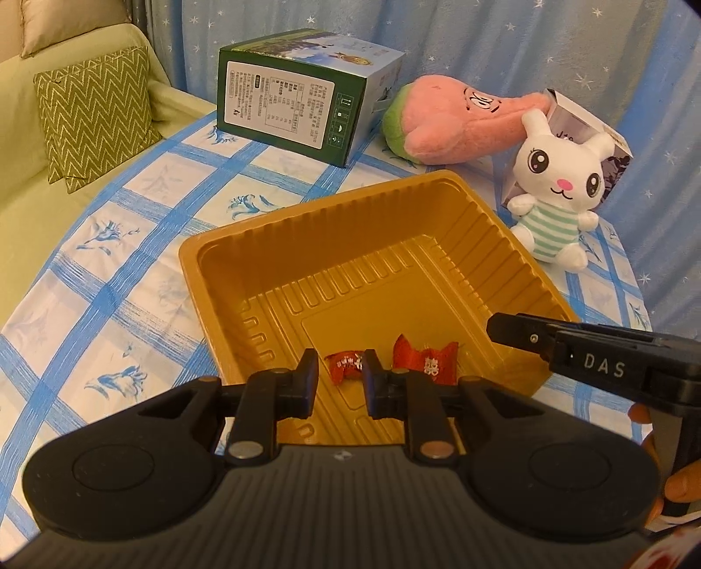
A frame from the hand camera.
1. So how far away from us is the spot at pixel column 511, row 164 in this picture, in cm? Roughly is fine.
45 centimetres, roughly.
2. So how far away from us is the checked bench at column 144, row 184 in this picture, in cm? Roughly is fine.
33 centimetres, roughly.
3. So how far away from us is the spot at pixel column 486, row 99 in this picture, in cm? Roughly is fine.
39 centimetres, roughly.
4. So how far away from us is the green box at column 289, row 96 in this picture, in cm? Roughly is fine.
35 centimetres, roughly.
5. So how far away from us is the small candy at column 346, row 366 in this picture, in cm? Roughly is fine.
23 centimetres, roughly.
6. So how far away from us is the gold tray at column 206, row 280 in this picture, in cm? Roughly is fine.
21 centimetres, roughly.
